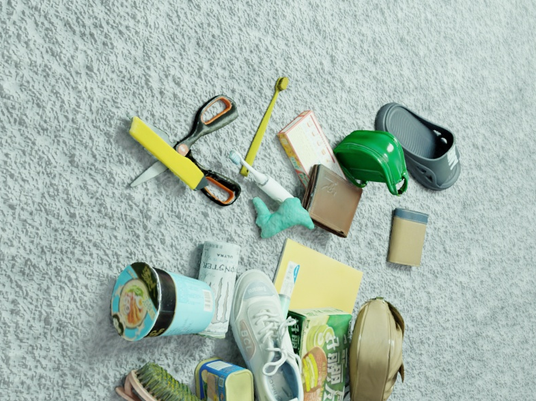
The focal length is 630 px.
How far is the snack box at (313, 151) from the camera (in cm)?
111.7
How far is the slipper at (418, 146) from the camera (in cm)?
128.3
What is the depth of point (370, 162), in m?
1.105
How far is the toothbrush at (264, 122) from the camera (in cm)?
105.2
